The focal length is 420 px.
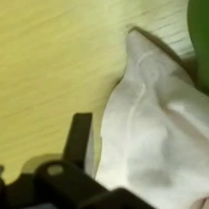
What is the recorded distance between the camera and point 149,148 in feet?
0.867

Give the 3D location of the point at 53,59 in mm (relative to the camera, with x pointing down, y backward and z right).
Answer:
(-30, -285, -34)

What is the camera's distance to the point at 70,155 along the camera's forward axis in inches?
4.99

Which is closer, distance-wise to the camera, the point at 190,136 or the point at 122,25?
the point at 190,136

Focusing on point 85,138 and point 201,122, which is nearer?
point 85,138

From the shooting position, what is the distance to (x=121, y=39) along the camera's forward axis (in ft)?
0.881

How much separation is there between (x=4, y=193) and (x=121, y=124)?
166mm

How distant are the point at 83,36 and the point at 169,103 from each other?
74 millimetres

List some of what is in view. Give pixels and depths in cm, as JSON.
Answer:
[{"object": "light pink shirt", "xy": [170, 135], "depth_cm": 24.7}]

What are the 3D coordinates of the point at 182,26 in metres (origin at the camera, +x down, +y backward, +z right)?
(-0.048, -0.255, 0.048)

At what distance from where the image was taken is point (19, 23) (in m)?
0.280

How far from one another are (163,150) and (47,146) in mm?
98

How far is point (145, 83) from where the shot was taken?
10.39 inches

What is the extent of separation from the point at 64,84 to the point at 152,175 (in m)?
0.085

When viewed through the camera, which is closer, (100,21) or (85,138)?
(85,138)

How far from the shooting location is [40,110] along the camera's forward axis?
304 millimetres

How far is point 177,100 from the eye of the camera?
0.240 meters

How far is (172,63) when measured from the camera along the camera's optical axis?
25.3 cm
